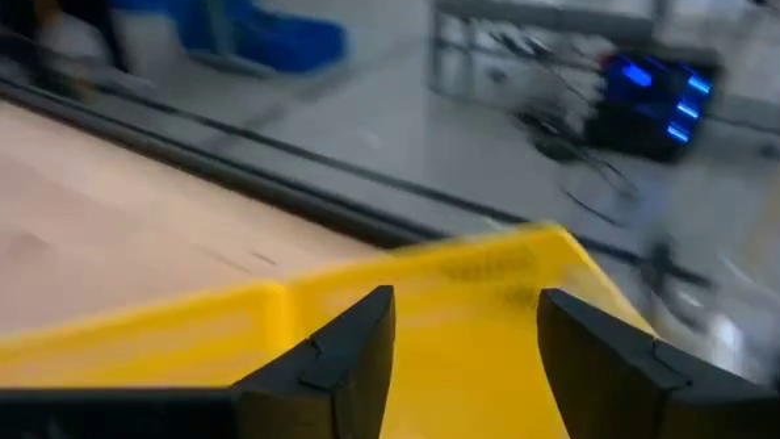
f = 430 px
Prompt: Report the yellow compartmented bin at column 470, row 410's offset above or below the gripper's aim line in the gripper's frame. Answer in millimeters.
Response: down by 108

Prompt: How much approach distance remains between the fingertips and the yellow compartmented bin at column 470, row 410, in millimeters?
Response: 75

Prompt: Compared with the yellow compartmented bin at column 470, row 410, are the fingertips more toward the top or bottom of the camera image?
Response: top

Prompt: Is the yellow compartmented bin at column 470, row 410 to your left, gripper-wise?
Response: no

